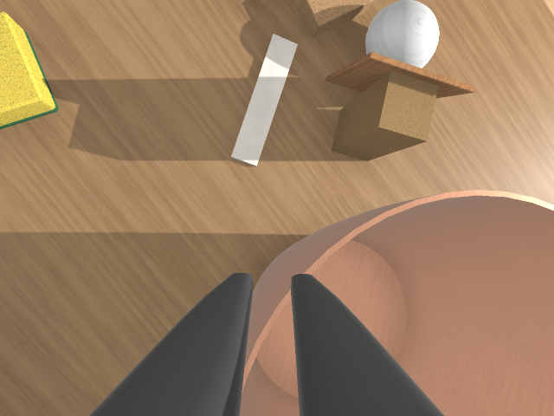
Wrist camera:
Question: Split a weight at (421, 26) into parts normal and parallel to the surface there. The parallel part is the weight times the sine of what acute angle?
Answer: Approximately 7 deg.

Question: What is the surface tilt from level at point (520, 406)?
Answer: Approximately 82 deg.

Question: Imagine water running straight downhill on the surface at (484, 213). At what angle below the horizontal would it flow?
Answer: Approximately 83 deg.

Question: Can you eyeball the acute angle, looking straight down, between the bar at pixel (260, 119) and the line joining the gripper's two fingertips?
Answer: Approximately 73 deg.

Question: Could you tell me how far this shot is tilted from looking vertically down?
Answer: Approximately 11 deg.

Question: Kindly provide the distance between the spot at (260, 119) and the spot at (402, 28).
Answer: Approximately 6 inches.

